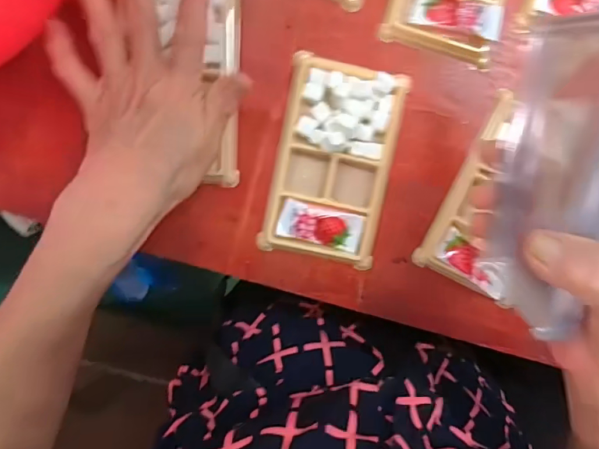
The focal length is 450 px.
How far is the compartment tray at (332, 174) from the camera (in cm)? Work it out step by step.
Edge pixels: (353, 64), (313, 255)
Physical span ≈ 13.4 cm
Span in pixels = √((353 - 313)² + (255 - 64)²) = 195 px
Distance = focal length × physical span / span in pixels = 450 × 13.4 / 195 = 30.9 cm
